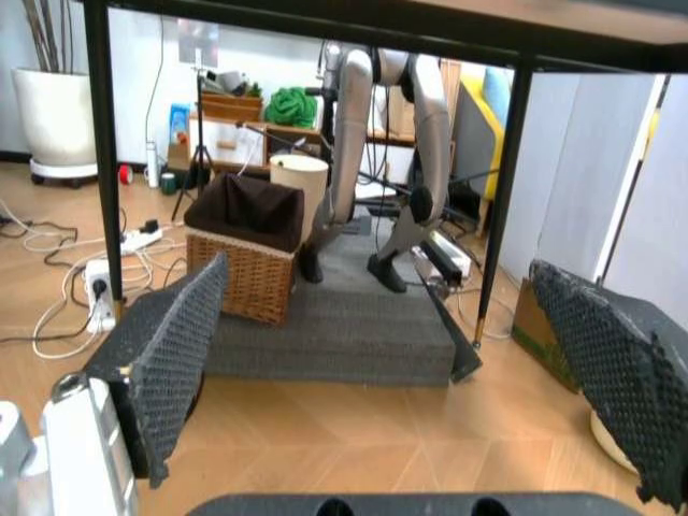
The distance from the camera to point <441, 381> is 1.08 m.
Measured point to point, point <71, 132> and the wicker basket at pixel <245, 247> are 1.76 m apart.
Of point <180, 81> and the wicker basket at pixel <245, 247>, the camera is closer to the wicker basket at pixel <245, 247>.
The direct distance between point <409, 131> and point <180, 81> works out to 1.58 m.
